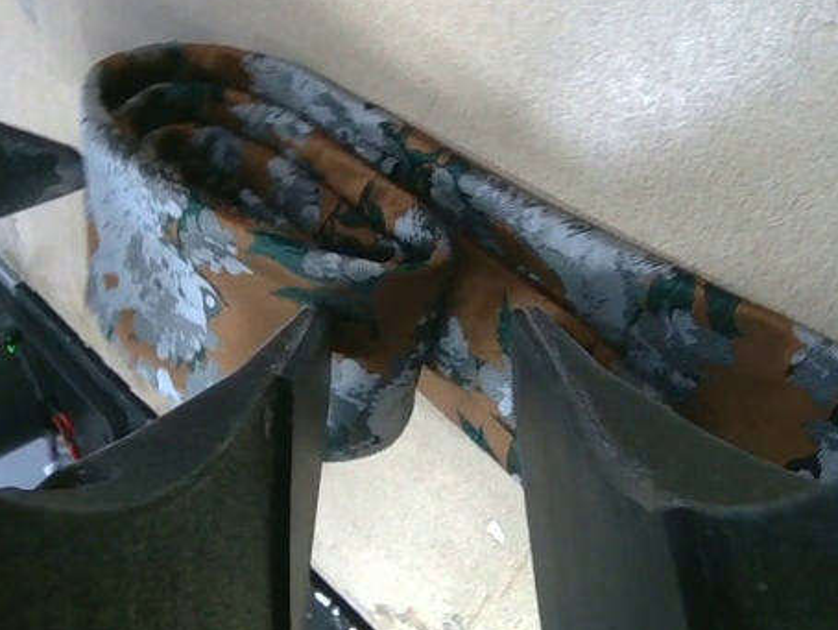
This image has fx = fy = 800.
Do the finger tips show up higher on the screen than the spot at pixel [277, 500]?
yes

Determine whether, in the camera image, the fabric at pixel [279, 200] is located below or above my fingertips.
above

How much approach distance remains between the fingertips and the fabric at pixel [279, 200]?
0.035 m

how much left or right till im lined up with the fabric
left: 0.031 m

